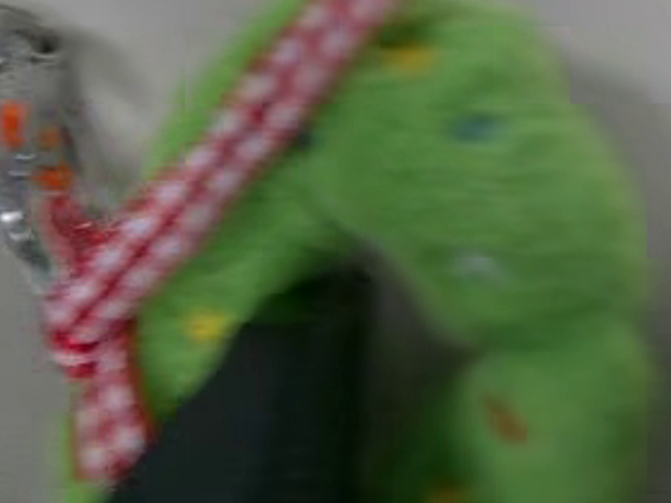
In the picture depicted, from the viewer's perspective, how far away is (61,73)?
0.123 m

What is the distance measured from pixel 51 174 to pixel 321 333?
0.048m

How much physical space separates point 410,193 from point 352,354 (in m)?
0.017

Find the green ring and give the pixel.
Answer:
(446, 364)

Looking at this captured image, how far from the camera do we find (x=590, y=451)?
0.258ft

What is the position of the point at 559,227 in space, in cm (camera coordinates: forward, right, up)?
(8.0, 1.9, 0.2)

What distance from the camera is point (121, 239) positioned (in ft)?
0.305

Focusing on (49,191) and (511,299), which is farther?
(49,191)

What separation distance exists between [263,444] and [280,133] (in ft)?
0.099

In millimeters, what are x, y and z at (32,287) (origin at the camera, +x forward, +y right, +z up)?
(118, -35, -4)

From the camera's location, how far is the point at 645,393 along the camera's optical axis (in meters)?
0.083

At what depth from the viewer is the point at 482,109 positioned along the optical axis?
0.270 feet

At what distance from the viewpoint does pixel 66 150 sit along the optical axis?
11.8cm

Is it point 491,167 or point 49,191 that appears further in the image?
point 49,191

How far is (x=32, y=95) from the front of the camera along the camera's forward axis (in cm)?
12.0

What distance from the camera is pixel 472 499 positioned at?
0.080m
